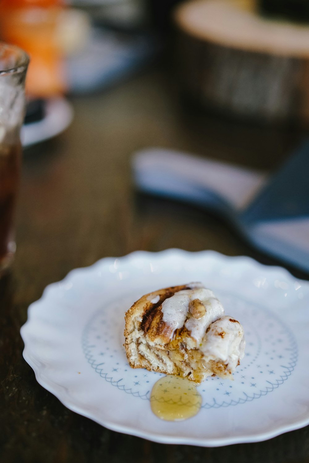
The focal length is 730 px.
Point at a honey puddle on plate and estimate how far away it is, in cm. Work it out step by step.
Pixel: (175, 398)
Edges: (150, 396), (201, 401)
Size in pixels = sqrt((201 - 150)**2 + (401 - 396)**2) = 51 px
Real size ~ 2.9 cm
Distance = focal length * real size / size in pixels = 730 * 2.9 / 51 = 41.5 cm
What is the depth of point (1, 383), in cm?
43.4
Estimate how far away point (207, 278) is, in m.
0.53
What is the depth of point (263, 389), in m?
0.42
